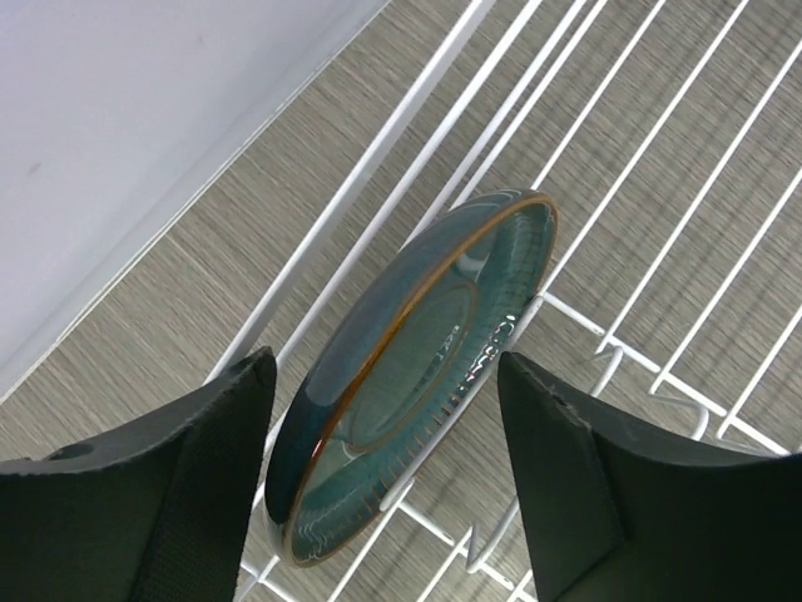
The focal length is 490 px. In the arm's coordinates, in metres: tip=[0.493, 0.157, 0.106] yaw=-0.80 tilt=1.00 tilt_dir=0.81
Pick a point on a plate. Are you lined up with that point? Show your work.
Plate: pixel (369, 438)
Spot straight below the gripper: (391, 364)
Offset right in the image ~ -0.010 m
Offset up in the image ~ -0.027 m
Image right, in the arm's axes = (cos(yaw), sin(yaw)) = (cos(-0.80), sin(-0.80)) = (0.697, -0.717)
Image up, in the arm's axes = (-sin(yaw), cos(yaw)) = (0.717, 0.697)
Move = offset right * image right + offset up * image up = -0.010 * (0.697, -0.717) + (-0.027) * (0.717, 0.697) = (-0.026, -0.012) m
Goal = tip + move = (0.493, 0.157) + (-0.026, -0.012) = (0.467, 0.145) m
Length of the move = sqrt((-0.026)**2 + (-0.012)**2) = 0.029 m
Lined up (within 0.02 m)? 0.029 >= 0.02, so no
